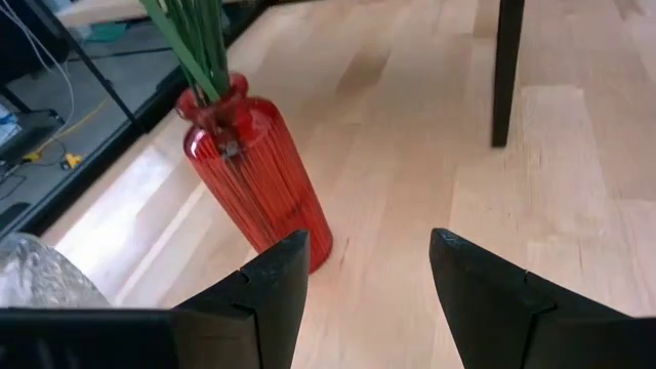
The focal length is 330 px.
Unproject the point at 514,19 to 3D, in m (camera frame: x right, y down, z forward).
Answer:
(0.106, -0.097, 0.190)

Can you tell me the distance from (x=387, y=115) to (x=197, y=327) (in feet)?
1.014

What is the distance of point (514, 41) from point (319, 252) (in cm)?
18.0

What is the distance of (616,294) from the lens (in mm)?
175

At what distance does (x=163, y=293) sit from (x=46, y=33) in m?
4.271

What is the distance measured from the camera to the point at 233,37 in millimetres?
574

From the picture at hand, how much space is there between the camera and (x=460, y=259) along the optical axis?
0.080 m

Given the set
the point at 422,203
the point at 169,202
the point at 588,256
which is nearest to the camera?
the point at 588,256

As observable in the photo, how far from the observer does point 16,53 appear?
295.9cm

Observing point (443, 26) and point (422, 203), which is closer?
point (422, 203)

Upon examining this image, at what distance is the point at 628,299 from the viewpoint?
0.172 metres

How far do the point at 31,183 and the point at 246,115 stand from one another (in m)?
2.728

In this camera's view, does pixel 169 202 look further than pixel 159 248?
Yes

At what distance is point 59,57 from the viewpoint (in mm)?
3341

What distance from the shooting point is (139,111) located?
0.423 meters

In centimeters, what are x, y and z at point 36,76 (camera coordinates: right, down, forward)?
(-283.7, -107.2, 316.2)

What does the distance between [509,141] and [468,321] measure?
0.749 feet

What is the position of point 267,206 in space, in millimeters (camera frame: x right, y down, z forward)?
(-35, 10, 181)

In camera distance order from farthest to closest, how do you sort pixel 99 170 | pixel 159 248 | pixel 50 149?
pixel 50 149 → pixel 99 170 → pixel 159 248

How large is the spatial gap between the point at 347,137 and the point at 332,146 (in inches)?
0.67

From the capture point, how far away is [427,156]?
0.909 ft

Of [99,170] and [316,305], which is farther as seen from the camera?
[99,170]

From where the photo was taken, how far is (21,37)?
9.805 feet
